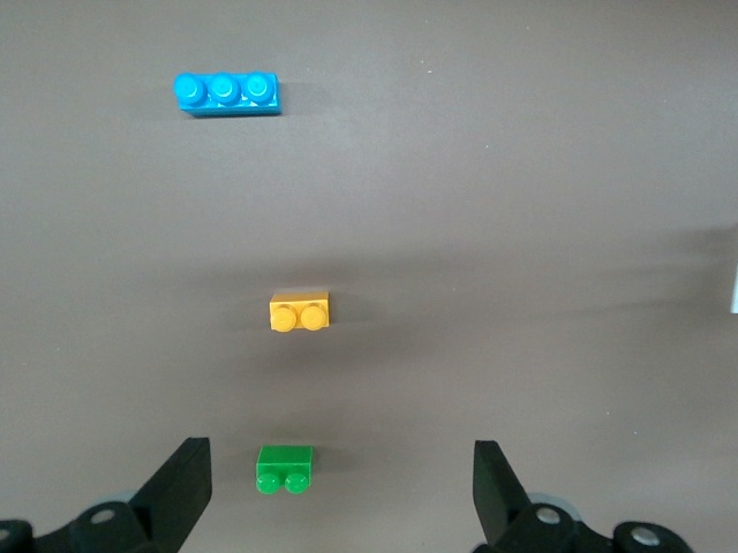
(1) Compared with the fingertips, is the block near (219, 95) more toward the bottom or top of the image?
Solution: Top
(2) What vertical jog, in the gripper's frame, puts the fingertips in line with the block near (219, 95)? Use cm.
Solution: Up: 21.4 cm
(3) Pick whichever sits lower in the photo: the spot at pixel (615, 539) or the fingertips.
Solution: The spot at pixel (615, 539)
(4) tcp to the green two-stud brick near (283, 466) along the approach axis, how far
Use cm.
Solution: Approximately 33.9 cm
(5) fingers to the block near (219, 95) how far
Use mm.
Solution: Approximately 372 mm
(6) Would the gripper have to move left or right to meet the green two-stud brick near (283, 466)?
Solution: Left
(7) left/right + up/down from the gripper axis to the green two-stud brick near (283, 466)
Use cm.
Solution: Left: 9.5 cm; down: 18.3 cm
